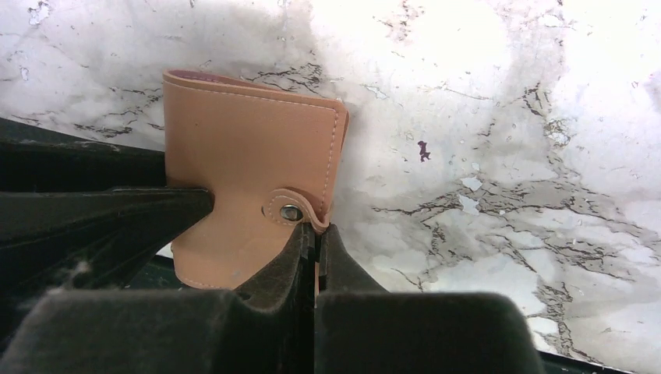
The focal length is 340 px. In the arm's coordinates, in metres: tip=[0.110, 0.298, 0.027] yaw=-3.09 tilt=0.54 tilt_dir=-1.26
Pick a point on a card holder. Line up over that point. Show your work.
Card holder: pixel (256, 135)
Spot straight below the gripper: (327, 215)
Error right in the picture ≈ -0.025 m
Error up in the picture ≈ 0.042 m
Picture right, in the arm's axes = (cos(yaw), sin(yaw)) = (cos(-3.09), sin(-3.09)) = (-0.999, -0.052)
Picture up, in the arm's axes = (-sin(yaw), cos(yaw)) = (0.052, -0.999)
Move = error right × picture right + error up × picture up = -0.025 × (-0.999, -0.052) + 0.042 × (0.052, -0.999) = (0.027, -0.041) m
New position = tip + move = (0.110, 0.298) + (0.027, -0.041) = (0.137, 0.257) m
Length of the move = √(0.027² + (-0.041)²) = 0.049 m
Already lined up (within 0.02 m)? 0.049 ≥ 0.02, so no
